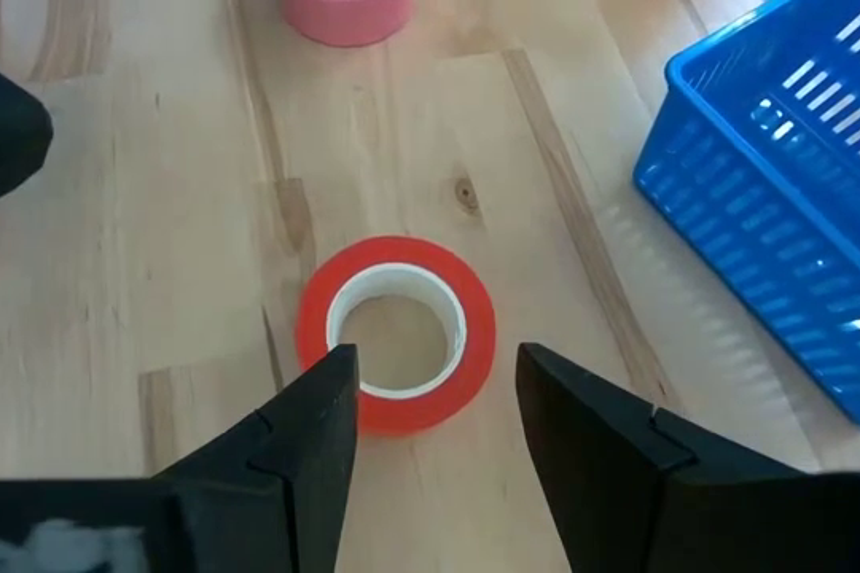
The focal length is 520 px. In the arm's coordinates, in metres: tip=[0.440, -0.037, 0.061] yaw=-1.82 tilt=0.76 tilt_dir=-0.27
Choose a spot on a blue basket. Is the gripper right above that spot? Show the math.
Blue basket: at (773, 174)
Where the gripper would land: (432, 407)
Error right in the picture ≈ 0.098 m
Error up in the picture ≈ 0.063 m
Picture right, in the arm's axes = (cos(yaw), sin(yaw)) = (cos(-1.82), sin(-1.82)) = (-0.247, -0.969)
Picture up, in the arm's axes = (-sin(yaw), cos(yaw)) = (0.969, -0.247)
Move = error right · picture right + error up · picture up = 0.098 · (-0.247, -0.969) + 0.063 · (0.969, -0.247) = (0.037, -0.111) m
Target = tip + move = (0.440, -0.037) + (0.037, -0.111) = (0.477, -0.148) m
Length of the move = √(0.037² + (-0.111)²) = 0.117 m
Lined up (within 0.02 m)? 0.117 ≥ 0.02, so no
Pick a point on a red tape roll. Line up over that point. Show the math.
Red tape roll: at (390, 265)
Where the gripper would land: (432, 407)
Error right in the picture ≈ -0.013 m
Error up in the picture ≈ 0.044 m
Picture right, in the arm's axes = (cos(yaw), sin(yaw)) = (cos(-1.82), sin(-1.82)) = (-0.247, -0.969)
Picture up, in the arm's axes = (-sin(yaw), cos(yaw)) = (0.969, -0.247)
Move = error right · picture right + error up · picture up = -0.013 · (-0.247, -0.969) + 0.044 · (0.969, -0.247) = (0.046, 0.002) m
Target = tip + move = (0.440, -0.037) + (0.046, 0.002) = (0.486, -0.035) m
Length of the move = √(0.046² + 0.002²) = 0.046 m
Lined up before moving (within 0.02 m)? 0.046 ≥ 0.02, so no
